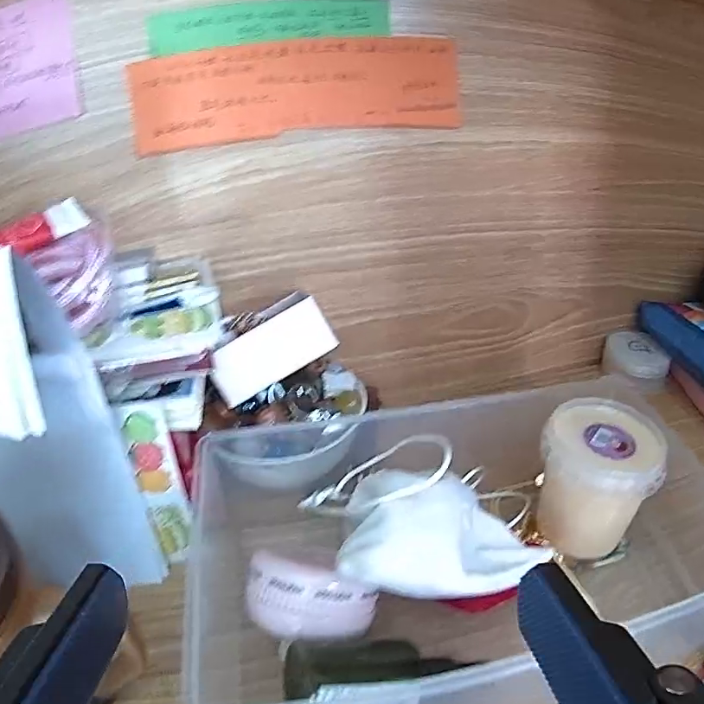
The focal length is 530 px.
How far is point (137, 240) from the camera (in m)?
0.311
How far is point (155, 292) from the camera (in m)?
0.274
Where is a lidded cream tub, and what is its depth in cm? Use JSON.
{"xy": [601, 485], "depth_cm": 21.9}
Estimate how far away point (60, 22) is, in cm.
21.4
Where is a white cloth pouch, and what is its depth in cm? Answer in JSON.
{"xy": [437, 541], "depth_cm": 21.3}
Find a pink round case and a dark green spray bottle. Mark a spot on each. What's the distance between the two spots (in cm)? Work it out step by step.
Pink round case: pixel (311, 598), depth: about 21.4 cm
Dark green spray bottle: pixel (355, 667), depth: about 19.8 cm
Offset across the image: about 3.1 cm
Depth offset = 21.4 - 19.8 = 1.6 cm
Distance = sqrt(offset across the image^2 + depth offset^2) = sqrt(3.1^2 + 1.6^2) = 3.5 cm
